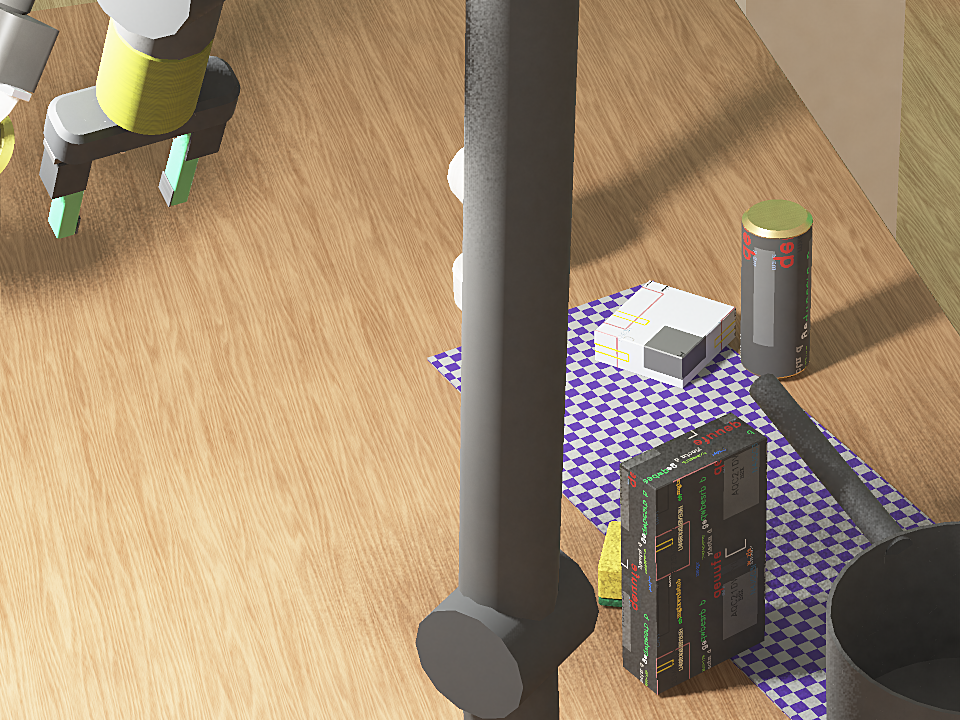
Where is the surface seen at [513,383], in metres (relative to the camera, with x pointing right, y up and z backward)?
(0.019, -0.013, -1.853)

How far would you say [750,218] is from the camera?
7.935 feet

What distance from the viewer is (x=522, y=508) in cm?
190.6

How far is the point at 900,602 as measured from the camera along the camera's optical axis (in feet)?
7.058

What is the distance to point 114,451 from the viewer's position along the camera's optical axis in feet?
7.993

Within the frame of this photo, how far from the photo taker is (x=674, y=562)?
212.1cm

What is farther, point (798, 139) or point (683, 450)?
point (798, 139)

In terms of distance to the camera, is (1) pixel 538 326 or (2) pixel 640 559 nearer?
(1) pixel 538 326

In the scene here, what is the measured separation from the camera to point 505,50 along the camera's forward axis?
67.90 inches

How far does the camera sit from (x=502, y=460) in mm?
1885

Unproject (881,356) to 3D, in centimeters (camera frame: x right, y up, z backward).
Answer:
(31.1, 0.3, -250.3)

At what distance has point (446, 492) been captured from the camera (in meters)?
2.377

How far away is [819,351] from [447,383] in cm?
29.0

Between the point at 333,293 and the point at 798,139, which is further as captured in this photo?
the point at 798,139

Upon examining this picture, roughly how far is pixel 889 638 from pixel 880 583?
5.0 cm

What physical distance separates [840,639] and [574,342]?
490 mm

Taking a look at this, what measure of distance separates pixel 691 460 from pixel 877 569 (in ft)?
0.475
